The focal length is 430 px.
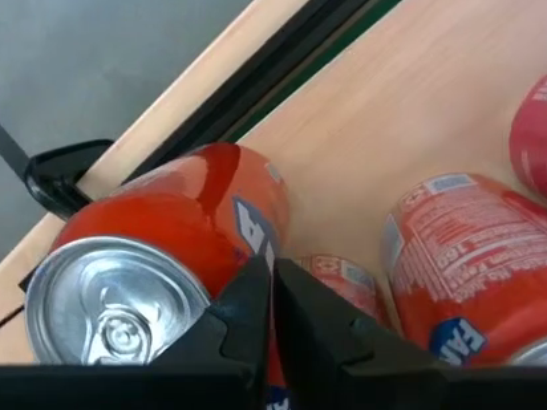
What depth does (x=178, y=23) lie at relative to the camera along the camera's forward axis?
1040mm

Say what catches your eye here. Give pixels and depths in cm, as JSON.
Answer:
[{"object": "back red can", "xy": [156, 270], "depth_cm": 10.1}]

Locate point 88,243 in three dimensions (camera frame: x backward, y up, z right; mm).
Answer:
(-100, -9, -45)

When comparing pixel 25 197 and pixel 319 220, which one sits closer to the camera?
pixel 319 220

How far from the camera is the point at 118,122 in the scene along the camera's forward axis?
3.717ft

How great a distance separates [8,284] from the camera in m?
0.309

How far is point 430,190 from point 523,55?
6.8cm

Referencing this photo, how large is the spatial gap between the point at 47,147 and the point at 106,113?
224 mm

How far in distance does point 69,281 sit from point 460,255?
0.107m

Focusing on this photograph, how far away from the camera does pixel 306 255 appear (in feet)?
0.731

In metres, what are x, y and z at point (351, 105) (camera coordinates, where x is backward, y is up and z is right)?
(-0.201, 0.046, 0.035)

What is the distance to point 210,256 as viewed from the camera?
107mm

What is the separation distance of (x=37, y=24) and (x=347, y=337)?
130.7 centimetres

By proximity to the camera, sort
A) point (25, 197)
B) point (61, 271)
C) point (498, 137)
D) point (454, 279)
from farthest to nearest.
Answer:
1. point (25, 197)
2. point (498, 137)
3. point (454, 279)
4. point (61, 271)

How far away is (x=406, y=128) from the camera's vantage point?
20.1cm

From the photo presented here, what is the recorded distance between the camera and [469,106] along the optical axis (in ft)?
0.642

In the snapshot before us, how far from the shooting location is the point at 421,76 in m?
0.194
